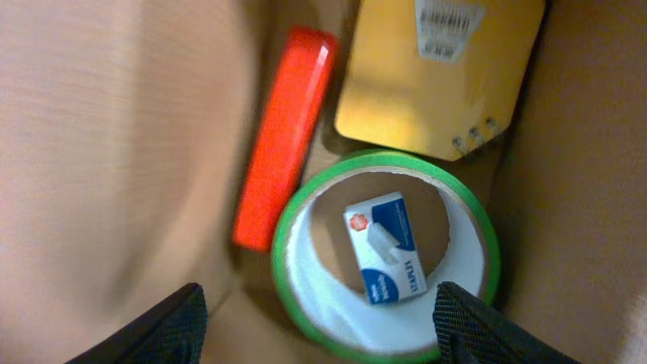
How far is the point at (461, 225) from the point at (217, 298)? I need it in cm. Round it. approximately 12 cm
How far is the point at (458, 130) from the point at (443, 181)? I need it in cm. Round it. approximately 4 cm
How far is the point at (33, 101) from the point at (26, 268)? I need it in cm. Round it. approximately 5 cm
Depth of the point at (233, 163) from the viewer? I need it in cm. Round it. approximately 16 cm
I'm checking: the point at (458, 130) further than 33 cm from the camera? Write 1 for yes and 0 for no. 0
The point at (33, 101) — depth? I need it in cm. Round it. approximately 9 cm
